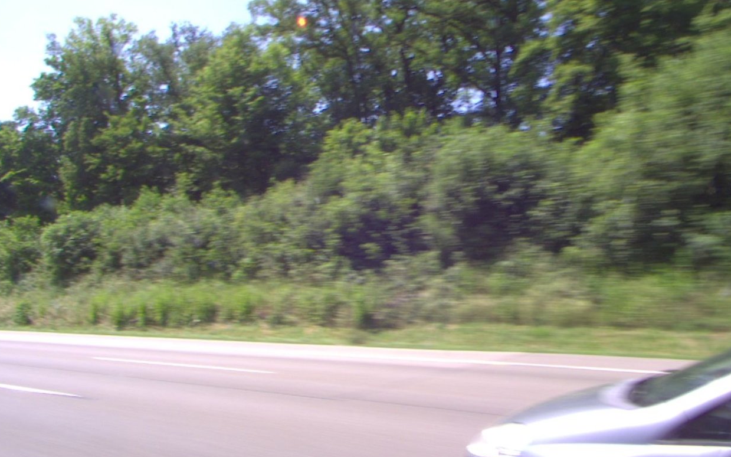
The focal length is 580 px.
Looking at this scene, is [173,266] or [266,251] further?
[173,266]

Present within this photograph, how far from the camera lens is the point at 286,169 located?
4385 cm

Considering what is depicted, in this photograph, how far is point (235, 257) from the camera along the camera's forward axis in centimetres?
3109

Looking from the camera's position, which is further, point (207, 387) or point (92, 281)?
point (92, 281)

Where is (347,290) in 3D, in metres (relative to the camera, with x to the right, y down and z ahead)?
(-0.81, 2.54, 24.44)

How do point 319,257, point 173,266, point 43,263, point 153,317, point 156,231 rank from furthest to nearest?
point 43,263
point 156,231
point 173,266
point 153,317
point 319,257

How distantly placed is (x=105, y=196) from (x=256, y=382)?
49172 millimetres

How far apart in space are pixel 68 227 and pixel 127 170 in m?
13.7

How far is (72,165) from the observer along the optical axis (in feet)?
182

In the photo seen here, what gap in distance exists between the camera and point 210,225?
1305 inches

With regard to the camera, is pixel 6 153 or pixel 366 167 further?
pixel 6 153

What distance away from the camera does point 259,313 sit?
26.3m

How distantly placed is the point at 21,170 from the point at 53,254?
2486 cm

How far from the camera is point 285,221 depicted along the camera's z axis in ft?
102

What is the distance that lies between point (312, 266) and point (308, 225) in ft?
10.4

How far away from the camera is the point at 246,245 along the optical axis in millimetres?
30695

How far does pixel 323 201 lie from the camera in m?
29.8

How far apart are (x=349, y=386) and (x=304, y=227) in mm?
18822

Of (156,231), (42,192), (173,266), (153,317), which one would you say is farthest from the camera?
(42,192)

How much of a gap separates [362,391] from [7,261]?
44860 millimetres

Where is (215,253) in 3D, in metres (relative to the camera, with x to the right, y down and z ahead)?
(-8.11, 1.30, 31.89)

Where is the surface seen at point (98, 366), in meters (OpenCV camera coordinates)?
(-5.96, 2.98, 13.17)

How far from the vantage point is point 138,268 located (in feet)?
116
